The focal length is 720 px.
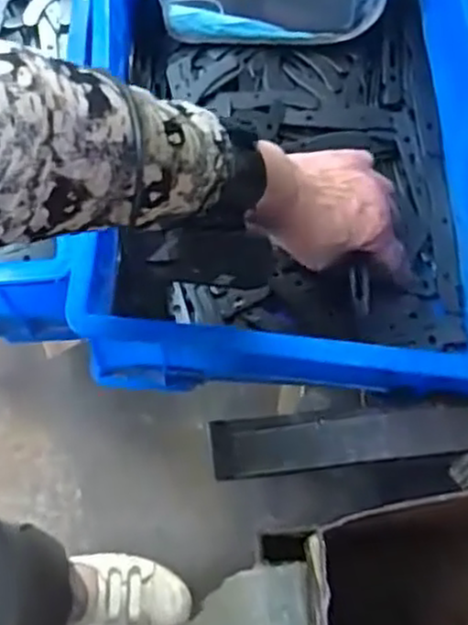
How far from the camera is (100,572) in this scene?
112.8 cm

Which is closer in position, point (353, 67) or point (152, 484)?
point (353, 67)

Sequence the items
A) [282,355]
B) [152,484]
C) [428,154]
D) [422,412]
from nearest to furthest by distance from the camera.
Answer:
[282,355] < [422,412] < [428,154] < [152,484]

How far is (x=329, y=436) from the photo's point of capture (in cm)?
50.9

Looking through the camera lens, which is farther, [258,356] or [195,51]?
[195,51]

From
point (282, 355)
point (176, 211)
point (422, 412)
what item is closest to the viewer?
point (176, 211)

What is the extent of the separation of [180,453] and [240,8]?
78.9cm

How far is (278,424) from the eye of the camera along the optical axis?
519mm

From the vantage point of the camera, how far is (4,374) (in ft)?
4.14

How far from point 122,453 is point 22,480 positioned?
168mm

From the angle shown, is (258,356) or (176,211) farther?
(258,356)

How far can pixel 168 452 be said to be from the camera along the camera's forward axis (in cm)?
123.5

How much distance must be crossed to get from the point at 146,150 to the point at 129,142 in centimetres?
1.5

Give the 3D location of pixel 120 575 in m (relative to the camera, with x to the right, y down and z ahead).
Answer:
(-0.173, 0.372, 1.128)

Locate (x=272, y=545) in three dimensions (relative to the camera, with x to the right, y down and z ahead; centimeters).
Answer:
(1.9, 13.1, 46.3)

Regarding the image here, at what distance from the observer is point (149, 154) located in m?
0.33

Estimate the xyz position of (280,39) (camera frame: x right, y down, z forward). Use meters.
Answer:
(0.044, -0.251, 0.639)

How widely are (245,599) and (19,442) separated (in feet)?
2.72

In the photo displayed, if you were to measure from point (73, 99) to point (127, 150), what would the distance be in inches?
1.54

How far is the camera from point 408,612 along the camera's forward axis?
0.51 m

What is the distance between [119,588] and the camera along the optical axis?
1.12m

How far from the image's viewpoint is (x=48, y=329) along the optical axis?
1.896 ft

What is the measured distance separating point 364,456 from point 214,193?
8.34 inches
